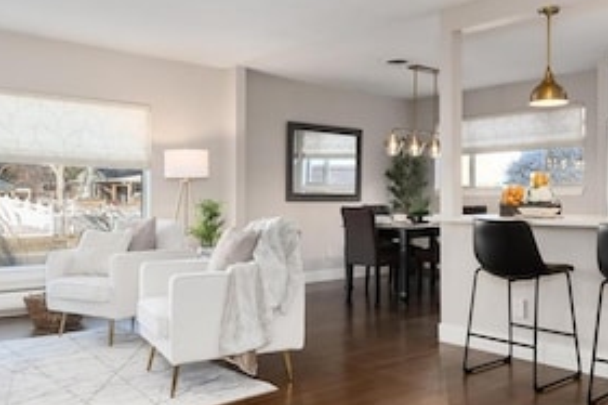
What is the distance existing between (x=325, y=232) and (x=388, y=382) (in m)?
4.37

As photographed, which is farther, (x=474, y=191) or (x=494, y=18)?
(x=474, y=191)

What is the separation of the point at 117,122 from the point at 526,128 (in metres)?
4.58

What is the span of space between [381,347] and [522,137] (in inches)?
160

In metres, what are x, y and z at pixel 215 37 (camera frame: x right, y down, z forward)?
(-0.76, -1.45, 5.58)

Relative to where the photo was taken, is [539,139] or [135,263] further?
[539,139]

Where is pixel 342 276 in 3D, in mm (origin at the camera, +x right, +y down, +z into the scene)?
(523, 943, 7960)

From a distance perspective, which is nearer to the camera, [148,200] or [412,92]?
[148,200]

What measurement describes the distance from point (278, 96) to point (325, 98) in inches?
30.5

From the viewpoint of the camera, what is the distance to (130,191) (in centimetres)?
638

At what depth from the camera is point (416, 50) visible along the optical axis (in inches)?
235

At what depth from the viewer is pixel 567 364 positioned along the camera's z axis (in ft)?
12.3

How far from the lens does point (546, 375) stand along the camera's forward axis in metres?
3.64

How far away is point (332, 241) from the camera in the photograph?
7.92 meters

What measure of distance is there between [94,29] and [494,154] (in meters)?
4.87

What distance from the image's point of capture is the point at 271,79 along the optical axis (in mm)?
7295

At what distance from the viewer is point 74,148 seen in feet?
19.5

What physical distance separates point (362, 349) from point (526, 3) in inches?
101

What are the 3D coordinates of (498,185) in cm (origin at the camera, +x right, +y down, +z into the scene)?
(246, -22, 767)

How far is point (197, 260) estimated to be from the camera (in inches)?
171

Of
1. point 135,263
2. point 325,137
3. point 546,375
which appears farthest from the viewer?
point 325,137

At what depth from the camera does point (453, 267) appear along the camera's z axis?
4.41m

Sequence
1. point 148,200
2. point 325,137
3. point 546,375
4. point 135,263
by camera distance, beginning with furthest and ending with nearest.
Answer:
point 325,137 → point 148,200 → point 135,263 → point 546,375
